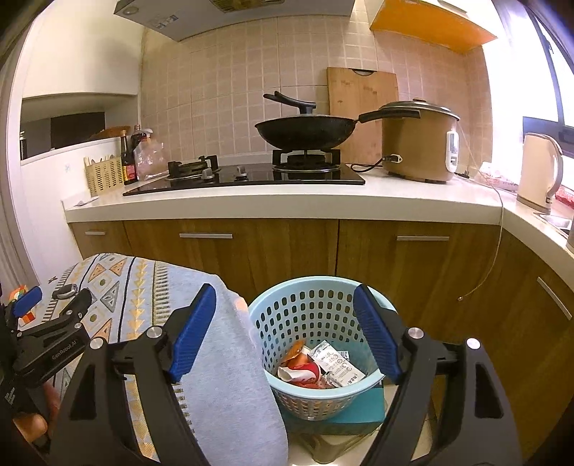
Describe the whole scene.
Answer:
This is a kitchen with wooden lower cabinets, a pale countertop and a tiled wall. Cookware sits on and beside a black gas stove, and a round perforated basket holding a few packages is below the counter. Black gripper fingers with blue pads reach in from the bottom, next to a table with a patterned cloth.
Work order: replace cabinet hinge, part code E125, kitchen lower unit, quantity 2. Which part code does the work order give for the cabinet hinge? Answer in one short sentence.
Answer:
The part code is E125.
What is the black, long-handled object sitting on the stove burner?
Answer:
A wok
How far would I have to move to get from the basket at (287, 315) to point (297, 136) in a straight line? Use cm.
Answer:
45.2 centimetres
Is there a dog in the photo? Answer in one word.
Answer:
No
